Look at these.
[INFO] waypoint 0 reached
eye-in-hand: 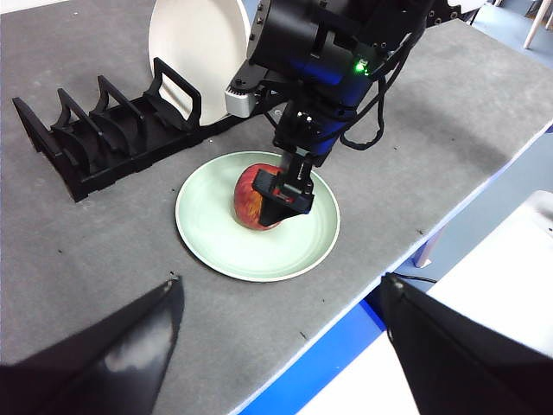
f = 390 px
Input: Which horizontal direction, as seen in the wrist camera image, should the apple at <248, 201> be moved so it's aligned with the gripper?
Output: right
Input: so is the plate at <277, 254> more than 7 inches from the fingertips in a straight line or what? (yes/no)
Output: Yes.
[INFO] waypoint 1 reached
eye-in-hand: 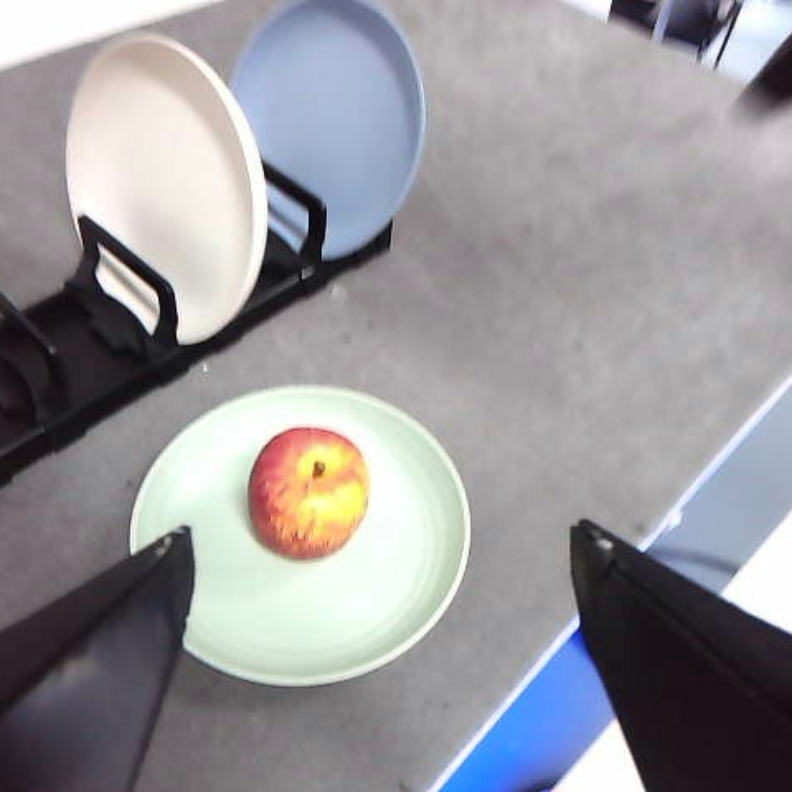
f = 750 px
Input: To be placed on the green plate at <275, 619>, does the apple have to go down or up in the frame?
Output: down
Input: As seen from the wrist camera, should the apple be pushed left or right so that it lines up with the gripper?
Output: right
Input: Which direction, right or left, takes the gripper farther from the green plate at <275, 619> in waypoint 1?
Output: right
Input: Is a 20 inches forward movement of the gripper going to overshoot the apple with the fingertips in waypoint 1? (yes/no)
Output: Yes.
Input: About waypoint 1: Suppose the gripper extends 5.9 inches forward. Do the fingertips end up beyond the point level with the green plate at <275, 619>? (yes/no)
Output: No.
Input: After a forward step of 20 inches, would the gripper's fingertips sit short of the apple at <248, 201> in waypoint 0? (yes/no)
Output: No.
